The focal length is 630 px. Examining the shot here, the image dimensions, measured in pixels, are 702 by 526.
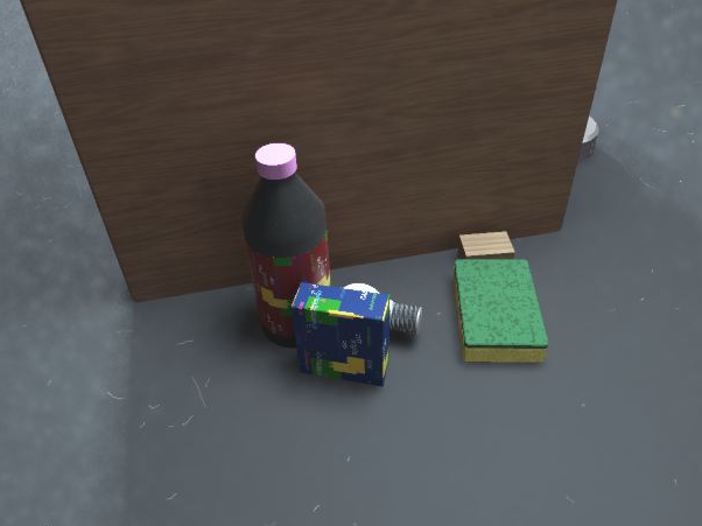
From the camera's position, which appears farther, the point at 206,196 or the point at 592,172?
the point at 592,172

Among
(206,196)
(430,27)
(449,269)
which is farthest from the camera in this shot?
(449,269)

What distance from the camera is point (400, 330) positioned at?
1.846 feet

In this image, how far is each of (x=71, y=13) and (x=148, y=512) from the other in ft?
1.18

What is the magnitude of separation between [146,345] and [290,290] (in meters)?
0.16

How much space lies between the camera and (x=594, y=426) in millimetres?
505

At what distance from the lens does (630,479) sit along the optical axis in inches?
18.53

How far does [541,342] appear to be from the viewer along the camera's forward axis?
0.54 m

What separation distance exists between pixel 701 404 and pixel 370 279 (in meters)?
0.31

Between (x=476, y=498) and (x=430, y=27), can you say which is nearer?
(x=476, y=498)

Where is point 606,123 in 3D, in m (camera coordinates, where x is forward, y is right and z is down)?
(0.841, 0.339, -0.186)

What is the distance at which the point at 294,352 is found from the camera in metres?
0.57

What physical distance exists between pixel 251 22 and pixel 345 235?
0.23 meters

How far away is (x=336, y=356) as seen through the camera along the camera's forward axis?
0.52 m

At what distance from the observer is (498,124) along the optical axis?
573 millimetres

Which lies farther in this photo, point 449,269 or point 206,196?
point 449,269

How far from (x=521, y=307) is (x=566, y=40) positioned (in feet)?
0.76

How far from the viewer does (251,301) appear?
2.029 feet

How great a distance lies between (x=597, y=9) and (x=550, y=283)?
0.822ft

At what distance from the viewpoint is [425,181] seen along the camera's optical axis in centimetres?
59.8

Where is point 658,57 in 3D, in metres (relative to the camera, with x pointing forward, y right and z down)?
(0.978, 0.473, -0.316)

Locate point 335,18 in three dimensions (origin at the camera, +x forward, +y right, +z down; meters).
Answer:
(0.477, -0.012, -0.185)

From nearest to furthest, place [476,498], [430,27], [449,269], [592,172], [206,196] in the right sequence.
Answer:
[476,498] → [430,27] → [206,196] → [449,269] → [592,172]
